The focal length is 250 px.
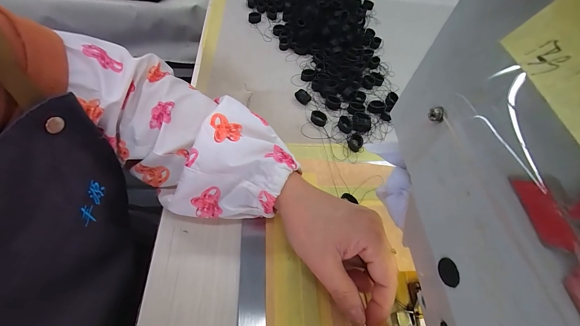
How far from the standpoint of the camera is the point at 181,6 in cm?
58.4

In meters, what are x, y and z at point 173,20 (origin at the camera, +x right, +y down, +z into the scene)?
(-0.264, -0.325, 0.576)

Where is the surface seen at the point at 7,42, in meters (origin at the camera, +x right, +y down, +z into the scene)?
(-0.181, -0.077, 0.163)

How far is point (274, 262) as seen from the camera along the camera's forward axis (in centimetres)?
22.7

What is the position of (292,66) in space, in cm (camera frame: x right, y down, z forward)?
(0.3, -14.0, 36.6)

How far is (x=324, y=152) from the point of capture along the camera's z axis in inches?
11.57

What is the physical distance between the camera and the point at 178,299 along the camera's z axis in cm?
20.9

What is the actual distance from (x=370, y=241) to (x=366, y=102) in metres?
0.206

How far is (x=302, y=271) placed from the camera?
8.71 inches

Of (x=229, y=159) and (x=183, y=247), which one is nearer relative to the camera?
(x=229, y=159)

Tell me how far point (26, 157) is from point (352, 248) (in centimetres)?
21.5

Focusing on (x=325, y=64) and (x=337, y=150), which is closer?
(x=337, y=150)

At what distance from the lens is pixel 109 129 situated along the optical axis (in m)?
0.219

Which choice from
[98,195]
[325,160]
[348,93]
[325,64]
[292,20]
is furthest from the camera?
[292,20]

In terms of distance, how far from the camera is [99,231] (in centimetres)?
20.8

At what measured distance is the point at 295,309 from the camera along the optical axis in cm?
20.8

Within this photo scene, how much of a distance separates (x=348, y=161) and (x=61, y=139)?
25.3 centimetres

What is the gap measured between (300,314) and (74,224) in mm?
182

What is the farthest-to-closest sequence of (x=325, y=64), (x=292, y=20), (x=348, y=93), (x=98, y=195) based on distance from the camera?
1. (x=292, y=20)
2. (x=325, y=64)
3. (x=348, y=93)
4. (x=98, y=195)

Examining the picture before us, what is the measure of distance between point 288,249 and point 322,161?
106mm

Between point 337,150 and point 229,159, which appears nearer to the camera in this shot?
point 229,159

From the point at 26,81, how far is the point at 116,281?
0.576 feet

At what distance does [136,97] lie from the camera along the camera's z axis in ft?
0.747
